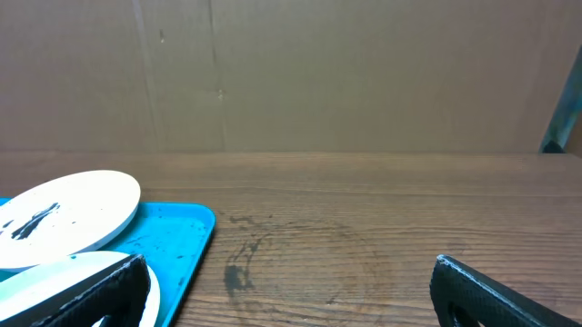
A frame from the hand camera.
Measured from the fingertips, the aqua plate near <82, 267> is 32.3 centimeters away.
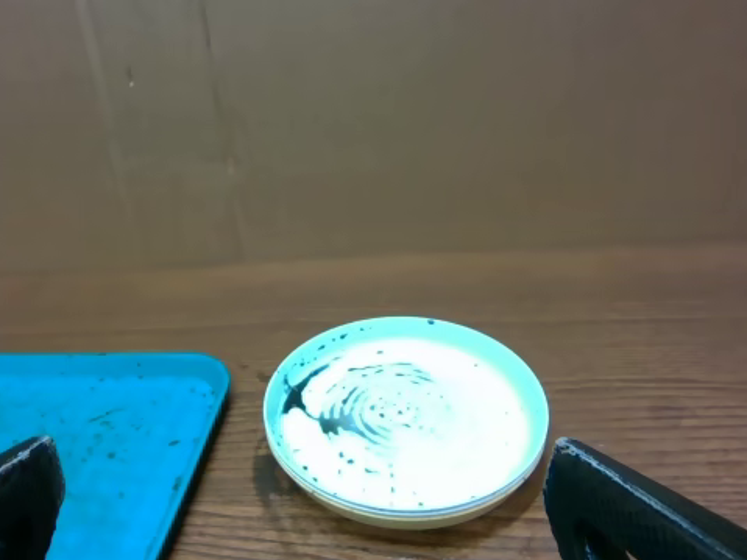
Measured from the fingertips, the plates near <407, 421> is 26.0 centimeters away.
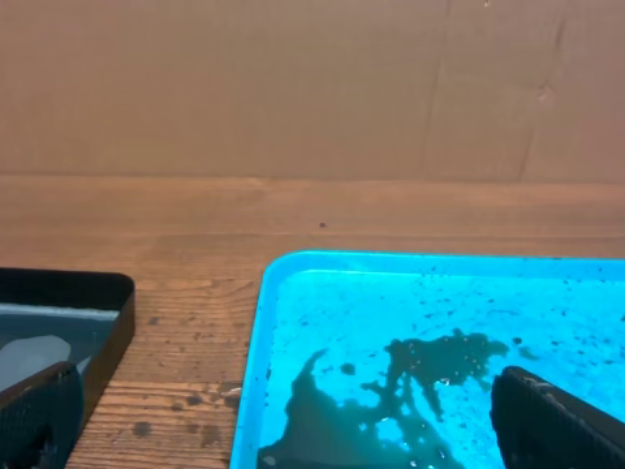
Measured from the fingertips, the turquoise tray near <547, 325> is 33.1 centimeters away.
